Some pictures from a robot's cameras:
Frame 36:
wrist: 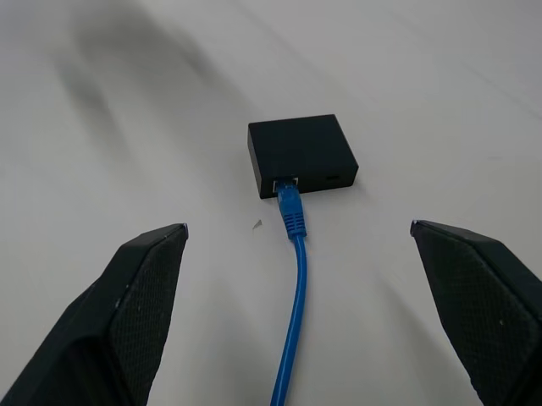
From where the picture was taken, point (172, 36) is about 27.5 centimetres away.
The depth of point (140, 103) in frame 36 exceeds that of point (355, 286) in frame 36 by 6.5 centimetres.
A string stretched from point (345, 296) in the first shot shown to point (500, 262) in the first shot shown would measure 9.8 centimetres.
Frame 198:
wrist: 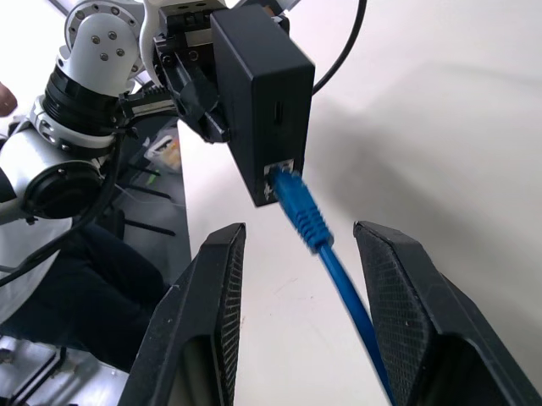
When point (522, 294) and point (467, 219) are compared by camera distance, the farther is point (467, 219).
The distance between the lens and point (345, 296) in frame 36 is 16.0 centimetres.
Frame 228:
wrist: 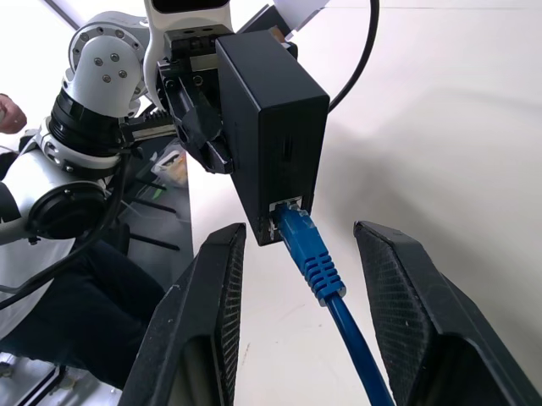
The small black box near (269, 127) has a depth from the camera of 9.4 centimetres.
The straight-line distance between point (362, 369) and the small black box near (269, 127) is 6.6 centimetres.
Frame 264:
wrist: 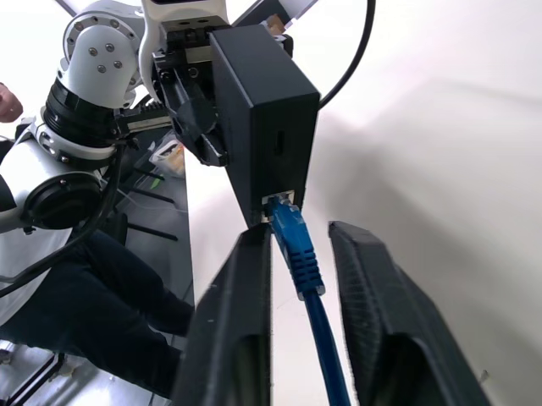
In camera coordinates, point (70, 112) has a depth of 24.0 centimetres.
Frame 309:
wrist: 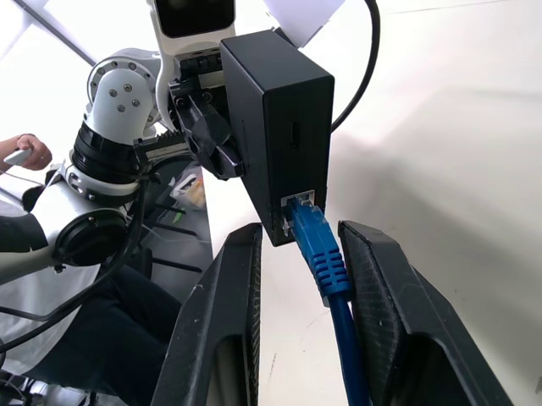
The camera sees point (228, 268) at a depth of 7.2 centimetres.
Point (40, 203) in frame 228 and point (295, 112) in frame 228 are 24.1 centimetres apart.
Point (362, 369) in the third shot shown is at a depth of 7.7 centimetres.
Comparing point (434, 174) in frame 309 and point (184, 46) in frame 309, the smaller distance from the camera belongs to point (184, 46) in frame 309.
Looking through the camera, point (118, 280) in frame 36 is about 6.5 centimetres away.
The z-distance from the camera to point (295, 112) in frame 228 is 9.3 centimetres.
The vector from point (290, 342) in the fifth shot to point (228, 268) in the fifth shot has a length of 17.9 centimetres.
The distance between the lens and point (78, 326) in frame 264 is 74.5 centimetres.
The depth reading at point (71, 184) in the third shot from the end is 26.1 centimetres.
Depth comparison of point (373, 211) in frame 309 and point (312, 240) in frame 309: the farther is point (373, 211) in frame 309.
